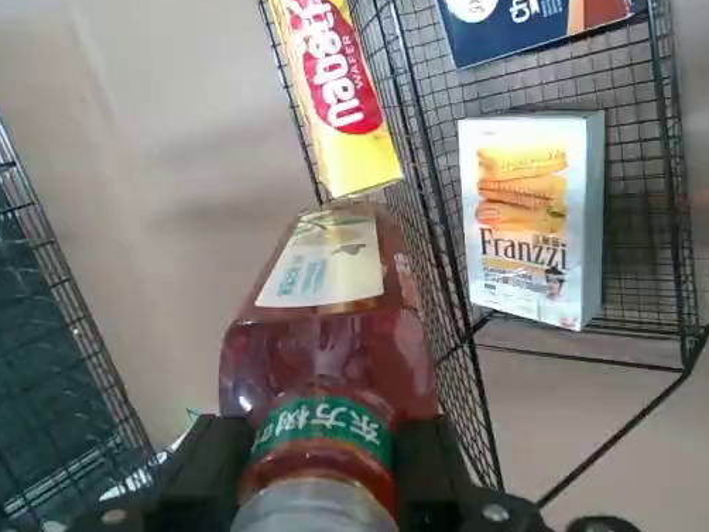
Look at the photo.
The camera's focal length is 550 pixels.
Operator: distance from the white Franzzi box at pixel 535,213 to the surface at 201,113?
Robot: 486 millimeters
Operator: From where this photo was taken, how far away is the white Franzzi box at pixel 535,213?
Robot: 394 millimeters
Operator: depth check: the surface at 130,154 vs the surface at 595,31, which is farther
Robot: the surface at 130,154
